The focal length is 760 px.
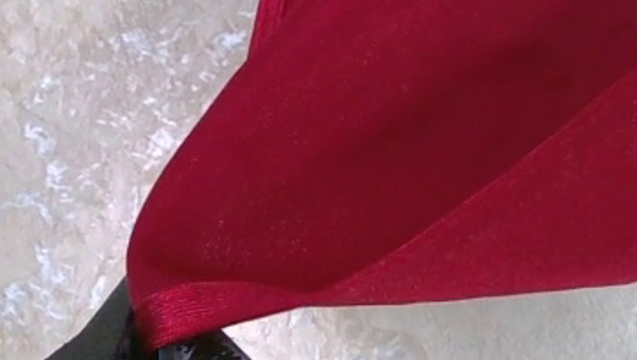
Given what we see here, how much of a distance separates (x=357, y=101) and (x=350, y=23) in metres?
0.021

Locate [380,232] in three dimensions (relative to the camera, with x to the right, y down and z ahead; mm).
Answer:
(16, 14, 214)

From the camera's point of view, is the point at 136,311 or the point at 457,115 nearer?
the point at 136,311

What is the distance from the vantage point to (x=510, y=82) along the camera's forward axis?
217mm

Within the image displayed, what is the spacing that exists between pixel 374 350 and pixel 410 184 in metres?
0.053

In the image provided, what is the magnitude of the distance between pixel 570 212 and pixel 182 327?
13.5 centimetres

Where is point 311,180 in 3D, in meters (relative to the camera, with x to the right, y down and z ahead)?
(-0.003, 0.000, 0.211)

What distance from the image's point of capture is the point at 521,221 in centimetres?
21.4

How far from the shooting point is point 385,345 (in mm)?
232

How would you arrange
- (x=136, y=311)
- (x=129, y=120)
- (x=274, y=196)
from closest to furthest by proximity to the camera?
(x=136, y=311)
(x=274, y=196)
(x=129, y=120)

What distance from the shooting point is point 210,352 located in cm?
10.2

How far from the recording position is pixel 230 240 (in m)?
0.200

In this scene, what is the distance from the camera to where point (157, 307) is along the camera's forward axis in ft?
0.398

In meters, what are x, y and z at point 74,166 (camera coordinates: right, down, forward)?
(-0.077, -0.004, 0.231)

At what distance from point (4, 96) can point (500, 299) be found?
0.534 feet

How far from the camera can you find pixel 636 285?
226 mm

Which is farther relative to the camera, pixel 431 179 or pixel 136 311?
pixel 431 179

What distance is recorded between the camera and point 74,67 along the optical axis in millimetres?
227

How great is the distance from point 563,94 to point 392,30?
0.049 metres

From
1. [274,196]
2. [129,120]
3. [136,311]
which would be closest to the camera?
[136,311]

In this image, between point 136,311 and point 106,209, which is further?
point 106,209

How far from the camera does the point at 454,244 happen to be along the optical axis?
0.215 m
